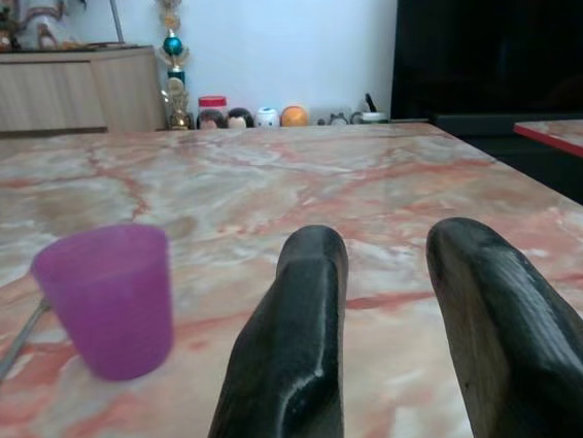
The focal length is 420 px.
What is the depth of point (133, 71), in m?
1.215
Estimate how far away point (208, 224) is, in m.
0.484
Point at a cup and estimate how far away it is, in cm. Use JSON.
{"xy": [95, 296], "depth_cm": 22.7}
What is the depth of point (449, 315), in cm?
9.4
